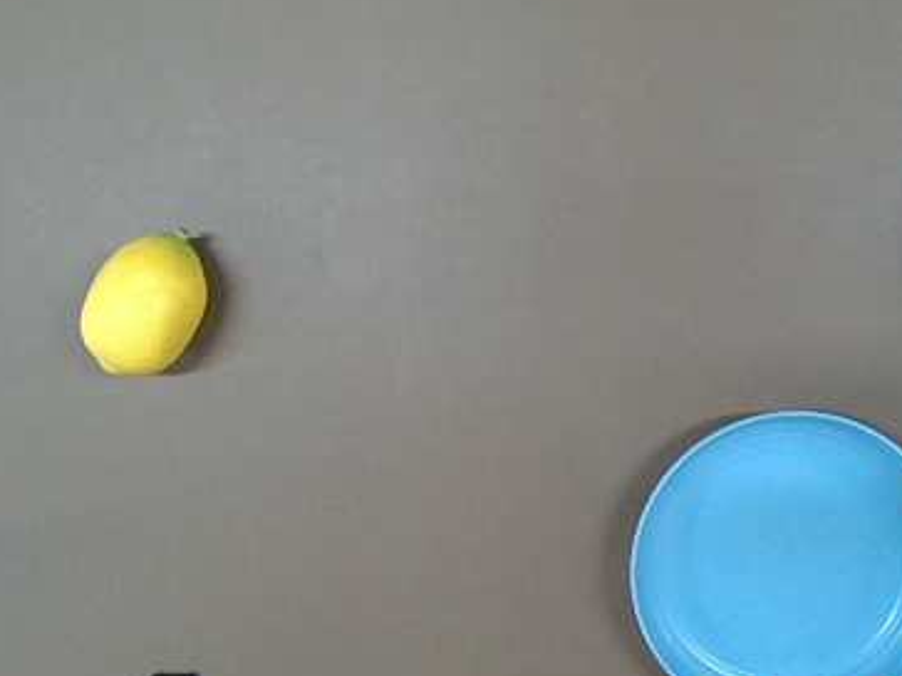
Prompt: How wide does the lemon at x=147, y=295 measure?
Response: 6.9 cm

